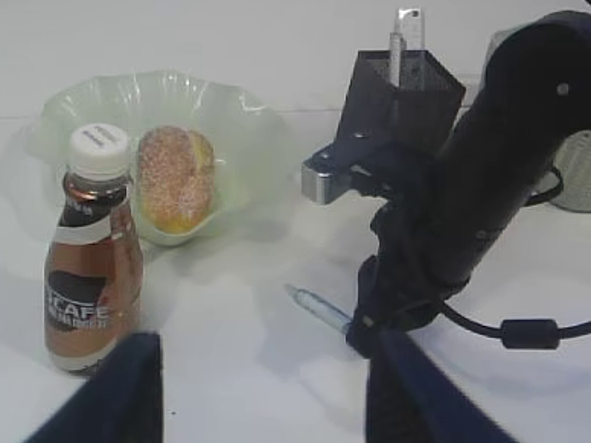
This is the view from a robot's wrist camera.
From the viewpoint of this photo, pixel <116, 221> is 40.9 centimeters away.
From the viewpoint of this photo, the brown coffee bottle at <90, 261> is 41.3 centimeters away.
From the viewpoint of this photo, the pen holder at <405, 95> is 61.4 centimeters away.
